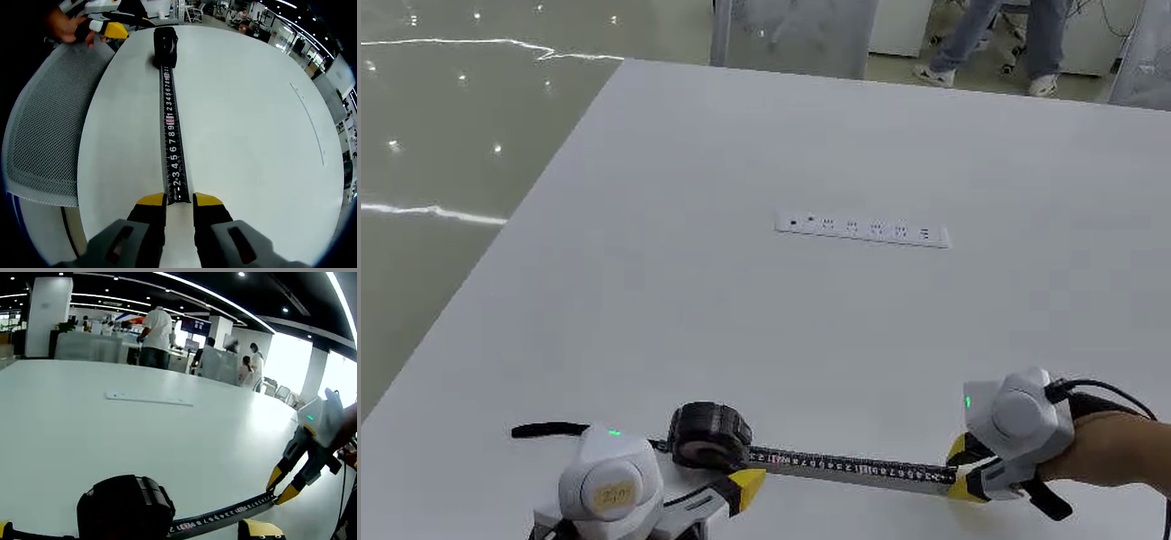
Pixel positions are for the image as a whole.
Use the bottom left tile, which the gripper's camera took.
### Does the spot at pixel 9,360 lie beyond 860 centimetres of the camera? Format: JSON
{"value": false}

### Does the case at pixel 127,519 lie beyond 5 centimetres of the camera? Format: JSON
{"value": true}

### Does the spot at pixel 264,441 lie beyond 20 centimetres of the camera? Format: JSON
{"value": true}

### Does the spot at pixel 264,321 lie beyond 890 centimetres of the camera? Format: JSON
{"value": false}

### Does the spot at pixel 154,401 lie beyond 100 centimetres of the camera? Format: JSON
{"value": false}

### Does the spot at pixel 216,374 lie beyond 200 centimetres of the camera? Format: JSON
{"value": false}

